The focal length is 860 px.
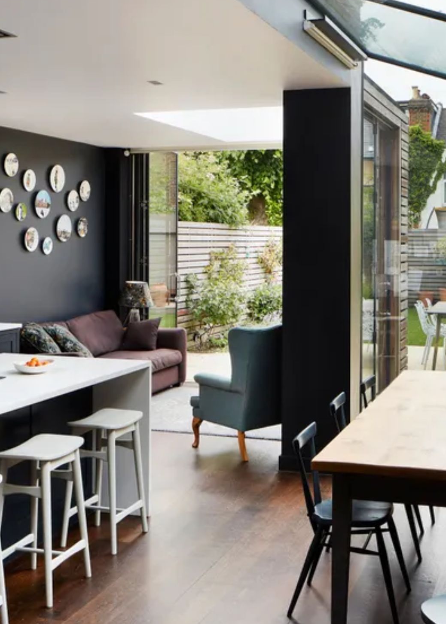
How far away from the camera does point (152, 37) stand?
421 centimetres

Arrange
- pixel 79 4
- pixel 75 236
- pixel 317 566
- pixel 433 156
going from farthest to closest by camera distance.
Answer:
pixel 75 236, pixel 433 156, pixel 317 566, pixel 79 4

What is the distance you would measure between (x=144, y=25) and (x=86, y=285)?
555 cm

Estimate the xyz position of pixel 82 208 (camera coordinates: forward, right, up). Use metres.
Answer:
(9.14, -1.48, 1.10)

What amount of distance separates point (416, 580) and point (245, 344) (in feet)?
7.53

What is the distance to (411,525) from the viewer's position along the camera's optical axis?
4382 mm

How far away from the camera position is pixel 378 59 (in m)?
5.90

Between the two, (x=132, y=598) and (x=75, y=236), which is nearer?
(x=132, y=598)

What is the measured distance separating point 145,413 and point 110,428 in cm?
50

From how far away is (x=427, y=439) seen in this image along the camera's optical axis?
3447mm

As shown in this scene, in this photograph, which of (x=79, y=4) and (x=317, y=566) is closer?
(x=79, y=4)

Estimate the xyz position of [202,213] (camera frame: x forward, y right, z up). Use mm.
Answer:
(13319, -322, 1538)

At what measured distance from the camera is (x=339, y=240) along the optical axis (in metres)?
5.84

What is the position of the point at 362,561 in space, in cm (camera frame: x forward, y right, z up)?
(437, 69, -122)

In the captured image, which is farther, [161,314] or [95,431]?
[161,314]

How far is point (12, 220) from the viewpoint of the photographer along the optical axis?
809 centimetres

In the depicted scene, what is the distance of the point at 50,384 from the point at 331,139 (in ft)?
9.00

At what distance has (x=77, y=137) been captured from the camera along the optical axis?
8.56 metres

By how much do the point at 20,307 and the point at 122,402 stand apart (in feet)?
11.7

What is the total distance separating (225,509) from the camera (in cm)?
516

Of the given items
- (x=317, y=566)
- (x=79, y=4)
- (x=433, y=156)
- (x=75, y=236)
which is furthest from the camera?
(x=75, y=236)

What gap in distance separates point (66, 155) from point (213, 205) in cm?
469

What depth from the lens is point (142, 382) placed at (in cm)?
493
